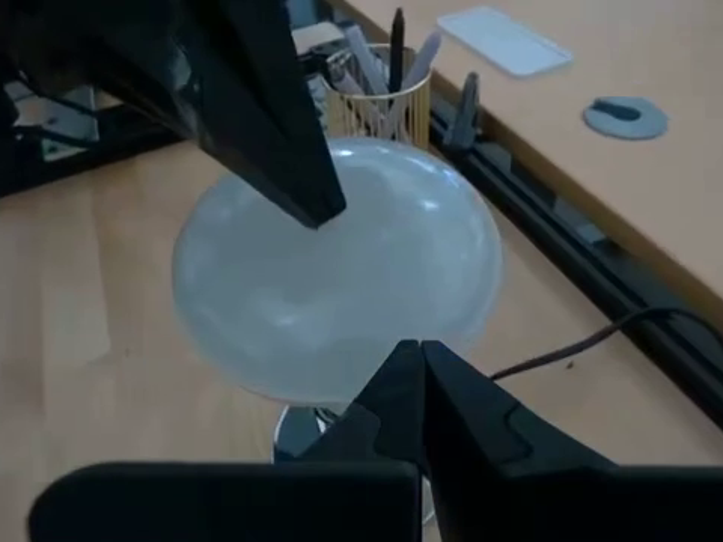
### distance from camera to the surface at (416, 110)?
349mm

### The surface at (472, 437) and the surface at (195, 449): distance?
251mm

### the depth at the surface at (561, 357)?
295mm

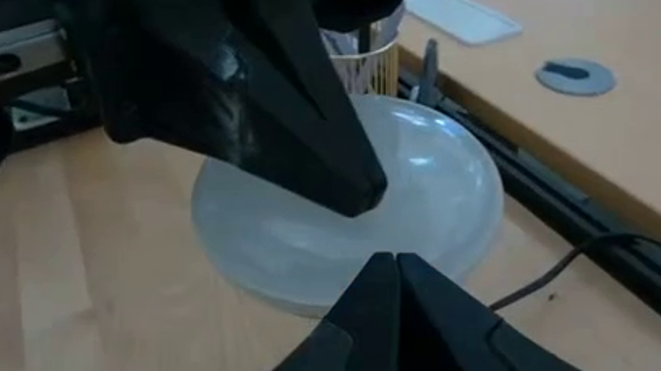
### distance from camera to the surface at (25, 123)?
489mm

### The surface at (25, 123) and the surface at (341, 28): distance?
399mm

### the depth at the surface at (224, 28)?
135mm

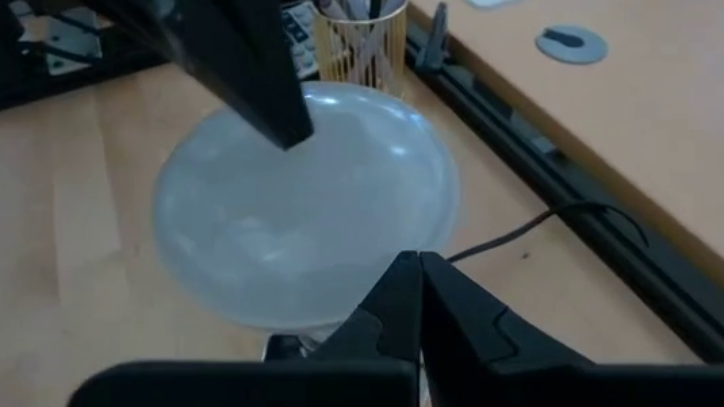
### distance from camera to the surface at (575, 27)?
487mm

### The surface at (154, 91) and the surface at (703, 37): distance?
591mm

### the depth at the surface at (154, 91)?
445mm

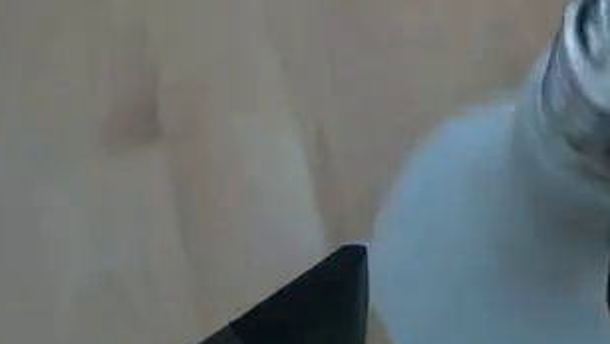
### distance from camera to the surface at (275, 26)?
230mm

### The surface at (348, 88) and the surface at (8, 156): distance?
115mm

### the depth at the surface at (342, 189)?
206mm

